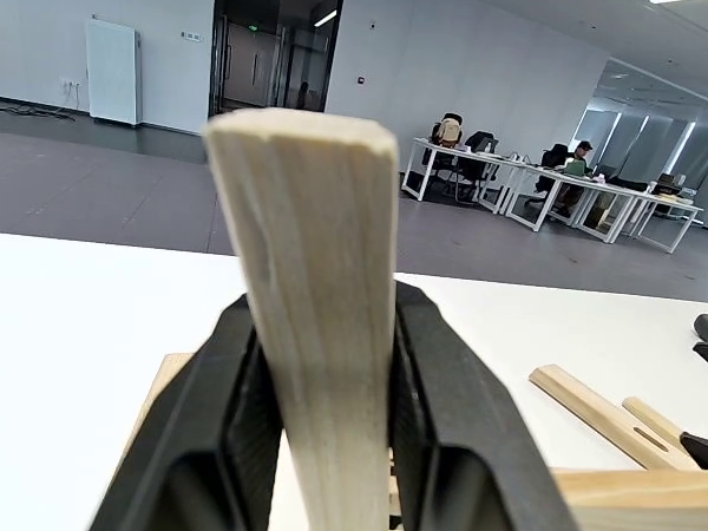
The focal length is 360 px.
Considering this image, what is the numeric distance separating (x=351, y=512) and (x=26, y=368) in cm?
30.3

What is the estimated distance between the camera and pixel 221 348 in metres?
0.064

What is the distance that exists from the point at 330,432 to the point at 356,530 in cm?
3.9

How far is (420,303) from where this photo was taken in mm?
74

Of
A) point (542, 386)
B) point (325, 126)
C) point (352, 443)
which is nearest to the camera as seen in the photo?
point (325, 126)

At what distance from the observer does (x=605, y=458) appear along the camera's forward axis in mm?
308

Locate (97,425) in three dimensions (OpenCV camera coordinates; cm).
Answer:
(-17.3, 10.8, 23.7)

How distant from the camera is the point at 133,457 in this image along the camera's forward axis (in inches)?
1.99

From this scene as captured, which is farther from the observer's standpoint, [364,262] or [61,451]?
[61,451]

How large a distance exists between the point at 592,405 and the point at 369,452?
376 mm

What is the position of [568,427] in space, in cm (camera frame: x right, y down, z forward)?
(20.5, 15.5, 33.5)

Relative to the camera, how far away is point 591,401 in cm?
35.6

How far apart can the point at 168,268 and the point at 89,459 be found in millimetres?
265

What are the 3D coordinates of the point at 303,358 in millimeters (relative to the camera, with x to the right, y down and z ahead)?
(-9, 17, 65)

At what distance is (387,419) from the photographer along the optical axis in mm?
72

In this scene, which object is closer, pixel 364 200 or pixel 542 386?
pixel 364 200

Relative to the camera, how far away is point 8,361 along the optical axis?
0.266m

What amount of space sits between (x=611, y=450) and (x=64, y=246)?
62.8 cm

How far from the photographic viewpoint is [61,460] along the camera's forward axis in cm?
20.9

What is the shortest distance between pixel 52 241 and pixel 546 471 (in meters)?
0.556

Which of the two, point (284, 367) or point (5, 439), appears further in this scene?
point (5, 439)

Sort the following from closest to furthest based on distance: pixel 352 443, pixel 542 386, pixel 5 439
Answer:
pixel 352 443 < pixel 5 439 < pixel 542 386

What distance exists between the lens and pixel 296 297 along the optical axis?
6.0 centimetres
